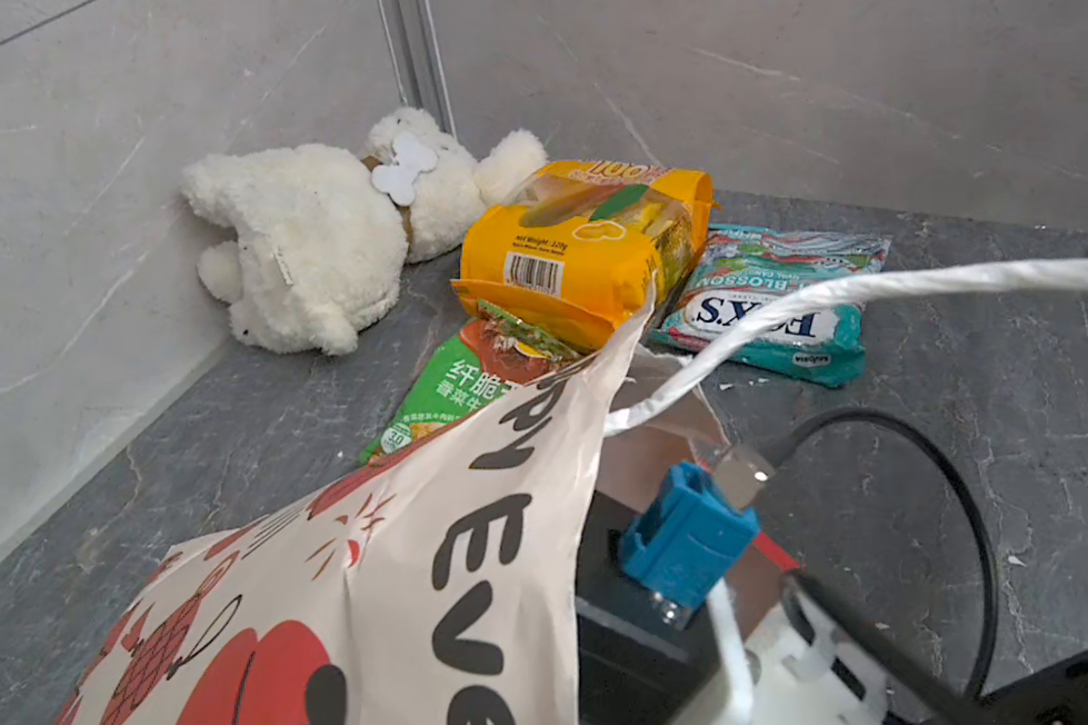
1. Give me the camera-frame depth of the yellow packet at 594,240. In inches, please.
19.7 inches
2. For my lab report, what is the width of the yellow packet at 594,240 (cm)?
14.8 centimetres
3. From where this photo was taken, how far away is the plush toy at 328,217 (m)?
0.529 metres
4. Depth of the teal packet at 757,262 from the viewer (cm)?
51.9 centimetres
